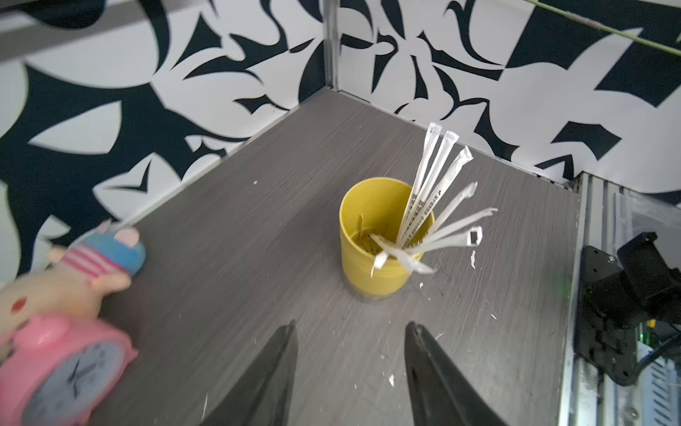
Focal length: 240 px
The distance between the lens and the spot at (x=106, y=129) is 39 cm.
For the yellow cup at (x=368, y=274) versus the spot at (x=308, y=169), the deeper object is the spot at (x=308, y=169).
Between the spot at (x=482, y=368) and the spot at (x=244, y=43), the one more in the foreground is the spot at (x=482, y=368).
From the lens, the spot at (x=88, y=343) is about 27 cm away.
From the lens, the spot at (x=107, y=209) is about 43 cm away.
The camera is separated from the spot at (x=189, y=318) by 35 cm.
